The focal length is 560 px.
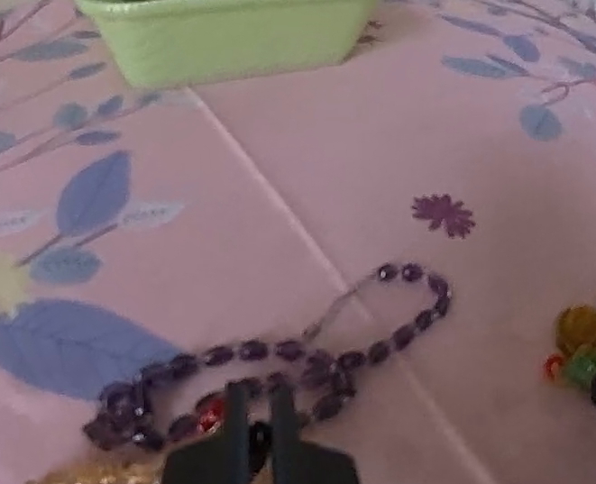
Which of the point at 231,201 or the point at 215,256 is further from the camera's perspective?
the point at 231,201

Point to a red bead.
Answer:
(211, 419)

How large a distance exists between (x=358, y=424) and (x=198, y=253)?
82 mm

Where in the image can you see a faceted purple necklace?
(391, 336)

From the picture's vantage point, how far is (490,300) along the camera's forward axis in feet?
0.62

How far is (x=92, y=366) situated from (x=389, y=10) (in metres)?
0.35

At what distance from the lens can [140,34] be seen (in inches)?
9.64

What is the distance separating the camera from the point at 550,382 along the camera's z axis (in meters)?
0.17

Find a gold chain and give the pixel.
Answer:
(94,476)

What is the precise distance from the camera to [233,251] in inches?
7.71

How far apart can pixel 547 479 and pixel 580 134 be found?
0.695 ft

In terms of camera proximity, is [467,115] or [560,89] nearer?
[467,115]

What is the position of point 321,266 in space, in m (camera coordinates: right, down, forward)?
(0.008, 0.008, 0.195)

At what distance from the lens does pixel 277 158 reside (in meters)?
0.24

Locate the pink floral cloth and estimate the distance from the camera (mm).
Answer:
(427,138), 262 mm

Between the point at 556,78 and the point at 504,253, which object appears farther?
the point at 556,78

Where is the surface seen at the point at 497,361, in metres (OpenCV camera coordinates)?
(0.066, 0.038, 0.172)

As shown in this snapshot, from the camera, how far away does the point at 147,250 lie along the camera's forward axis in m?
0.19

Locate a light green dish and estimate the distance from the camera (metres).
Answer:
[238,12], 0.252 metres

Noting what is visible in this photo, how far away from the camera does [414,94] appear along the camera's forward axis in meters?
0.29

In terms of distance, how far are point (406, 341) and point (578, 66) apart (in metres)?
0.31

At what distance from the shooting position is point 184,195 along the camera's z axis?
0.21 meters
